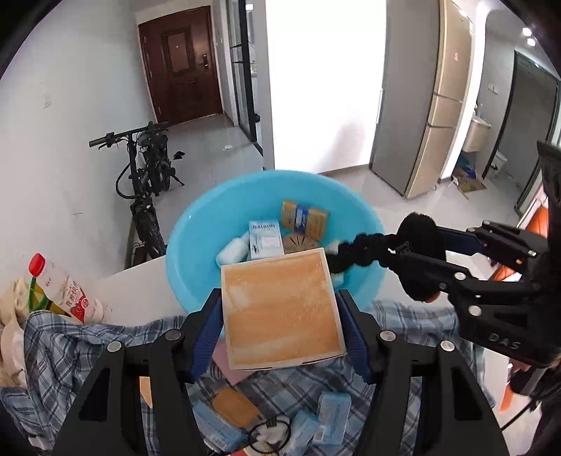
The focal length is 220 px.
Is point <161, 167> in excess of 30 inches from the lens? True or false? true
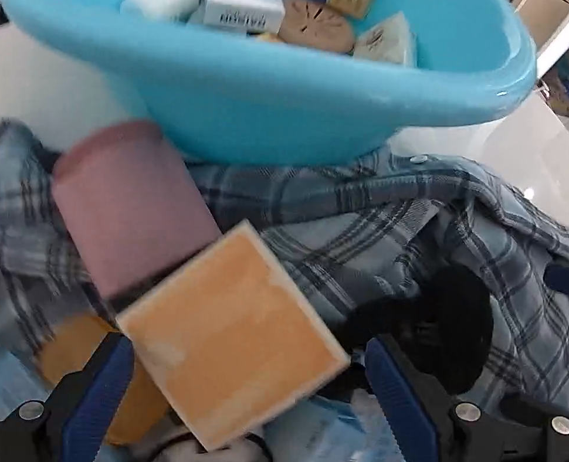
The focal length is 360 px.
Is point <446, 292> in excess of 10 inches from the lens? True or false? false
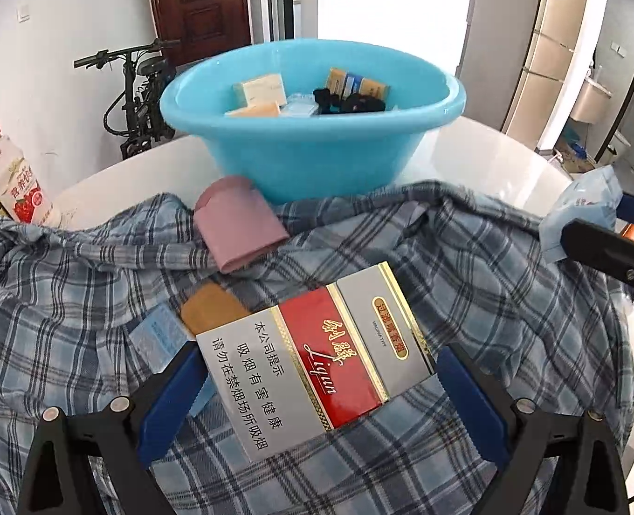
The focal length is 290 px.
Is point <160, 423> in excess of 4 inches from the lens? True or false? false
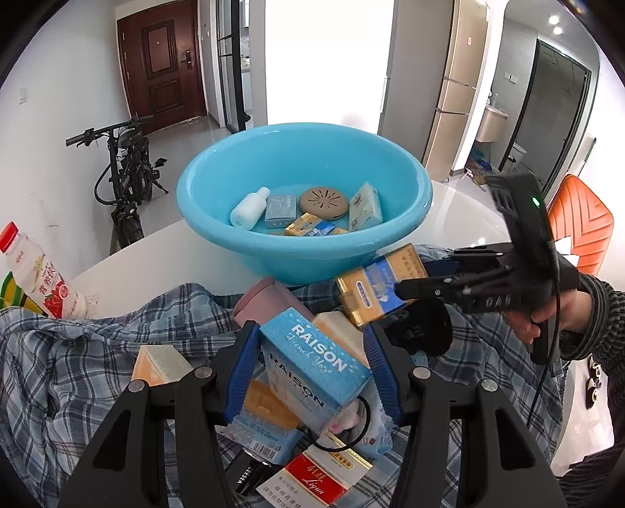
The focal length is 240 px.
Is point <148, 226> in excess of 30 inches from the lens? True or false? true
